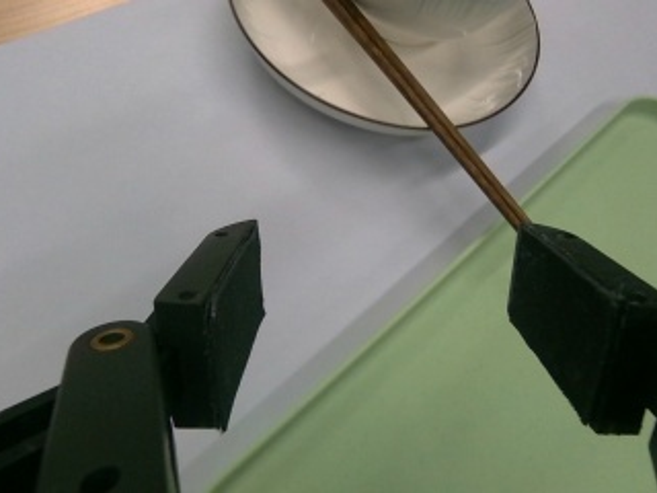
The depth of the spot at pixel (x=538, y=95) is 28.6 centimetres.
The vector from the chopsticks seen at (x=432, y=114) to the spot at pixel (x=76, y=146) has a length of 17.2 centimetres.
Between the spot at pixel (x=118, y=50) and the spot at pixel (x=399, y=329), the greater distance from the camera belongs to the spot at pixel (x=118, y=50).
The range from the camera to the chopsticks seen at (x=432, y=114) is 21.5 centimetres.
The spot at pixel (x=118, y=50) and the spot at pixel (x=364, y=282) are 18.3 centimetres apart.
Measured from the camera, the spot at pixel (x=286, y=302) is 20.4 centimetres away.
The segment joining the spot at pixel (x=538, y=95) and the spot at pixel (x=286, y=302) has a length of 21.6 centimetres.
